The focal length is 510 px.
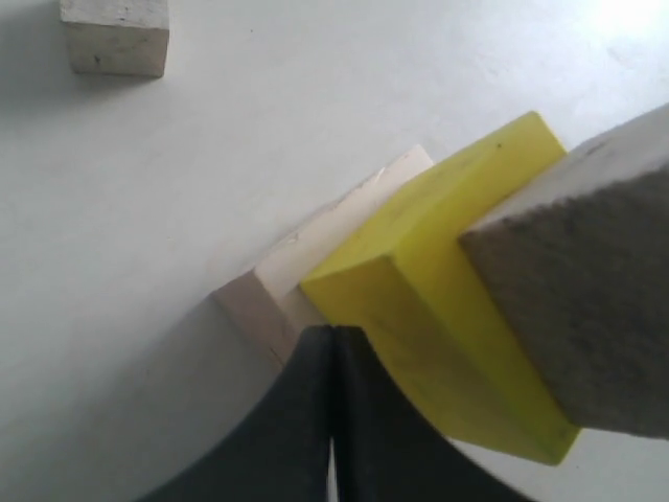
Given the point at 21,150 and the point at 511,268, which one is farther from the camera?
the point at 21,150

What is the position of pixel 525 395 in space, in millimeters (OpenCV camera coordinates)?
(42, 36, 112)

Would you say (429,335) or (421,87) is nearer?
(429,335)

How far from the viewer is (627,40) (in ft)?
1.22

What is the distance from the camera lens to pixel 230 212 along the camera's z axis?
24.0 centimetres

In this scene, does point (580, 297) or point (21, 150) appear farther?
point (21, 150)

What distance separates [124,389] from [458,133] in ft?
0.71

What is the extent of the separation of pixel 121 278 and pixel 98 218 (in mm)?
27

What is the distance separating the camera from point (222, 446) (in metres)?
0.07

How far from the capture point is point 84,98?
0.743ft

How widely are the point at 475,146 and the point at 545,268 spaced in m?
0.05

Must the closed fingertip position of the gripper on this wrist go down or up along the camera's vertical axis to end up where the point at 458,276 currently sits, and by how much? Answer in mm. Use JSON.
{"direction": "up", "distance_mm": 21}

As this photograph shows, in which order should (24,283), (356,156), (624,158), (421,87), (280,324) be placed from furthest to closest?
(421,87), (356,156), (24,283), (280,324), (624,158)

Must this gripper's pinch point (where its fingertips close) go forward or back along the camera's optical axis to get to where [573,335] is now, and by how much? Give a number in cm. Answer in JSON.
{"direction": "back", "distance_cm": 1.9}

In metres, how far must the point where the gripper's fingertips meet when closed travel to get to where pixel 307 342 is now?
0.02

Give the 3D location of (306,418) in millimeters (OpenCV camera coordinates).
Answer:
(-4, 29, 78)

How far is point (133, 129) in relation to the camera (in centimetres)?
23.2

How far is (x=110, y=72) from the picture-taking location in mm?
231

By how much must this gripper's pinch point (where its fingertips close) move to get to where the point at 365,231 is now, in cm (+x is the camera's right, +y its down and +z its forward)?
(0.8, -3.1, 3.4)

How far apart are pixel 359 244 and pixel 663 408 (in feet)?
0.25

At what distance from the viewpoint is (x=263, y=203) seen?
24.7 cm

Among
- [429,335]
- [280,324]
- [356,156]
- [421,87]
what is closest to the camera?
[429,335]

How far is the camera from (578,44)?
0.35 metres

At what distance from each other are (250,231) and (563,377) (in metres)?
0.16

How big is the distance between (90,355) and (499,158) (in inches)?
6.79

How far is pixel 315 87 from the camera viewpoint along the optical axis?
271mm

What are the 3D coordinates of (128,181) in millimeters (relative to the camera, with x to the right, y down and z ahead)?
(-89, -20, 226)
